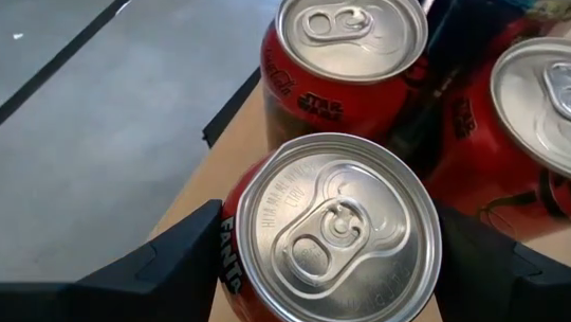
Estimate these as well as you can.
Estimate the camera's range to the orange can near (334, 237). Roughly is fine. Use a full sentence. In camera coordinates, the orange can near (334, 237) has a depth of 85 mm.
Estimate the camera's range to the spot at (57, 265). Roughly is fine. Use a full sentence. In camera coordinates, the spot at (57, 265) has a depth of 1123 mm.
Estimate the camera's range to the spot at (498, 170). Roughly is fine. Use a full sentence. In camera coordinates, the spot at (498, 170) has a depth of 106 mm.
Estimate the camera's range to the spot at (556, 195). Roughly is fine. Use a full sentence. In camera coordinates, the spot at (556, 195) has a depth of 101 mm.
